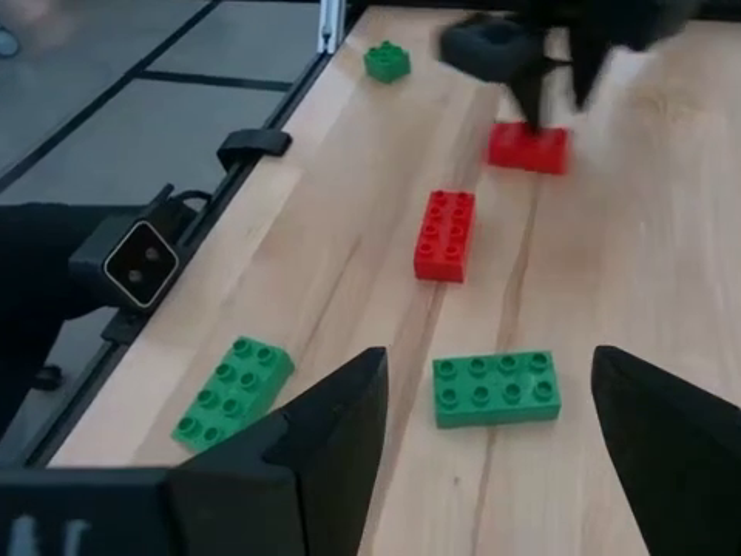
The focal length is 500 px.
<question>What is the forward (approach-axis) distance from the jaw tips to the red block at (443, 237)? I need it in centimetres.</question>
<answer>about 21.5 centimetres</answer>
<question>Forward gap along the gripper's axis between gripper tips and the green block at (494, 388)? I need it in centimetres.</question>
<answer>about 12.3 centimetres</answer>
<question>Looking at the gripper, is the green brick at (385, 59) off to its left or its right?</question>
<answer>left</answer>
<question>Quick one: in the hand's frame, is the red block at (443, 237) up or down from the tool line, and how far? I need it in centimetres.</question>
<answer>down: 3.0 centimetres</answer>
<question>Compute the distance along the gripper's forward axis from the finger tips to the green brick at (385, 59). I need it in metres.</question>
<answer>about 0.407 metres</answer>
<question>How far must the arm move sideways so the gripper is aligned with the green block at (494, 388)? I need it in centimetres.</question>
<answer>right: 1.8 centimetres</answer>
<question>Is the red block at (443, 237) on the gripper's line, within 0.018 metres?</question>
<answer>no</answer>
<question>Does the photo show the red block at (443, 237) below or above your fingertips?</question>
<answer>above</answer>
